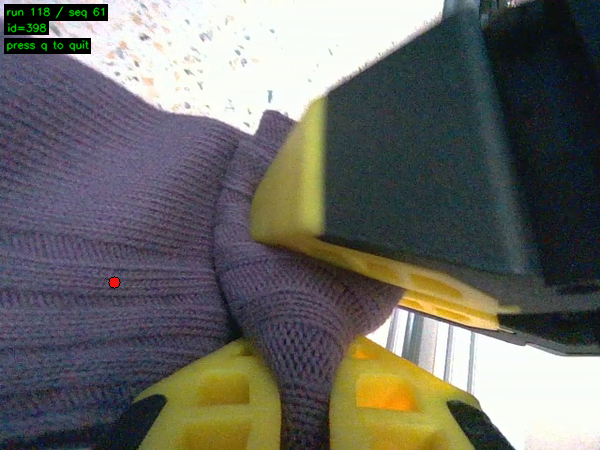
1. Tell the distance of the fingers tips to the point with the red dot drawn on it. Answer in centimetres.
Around 5.0cm to the point with the red dot drawn on it.
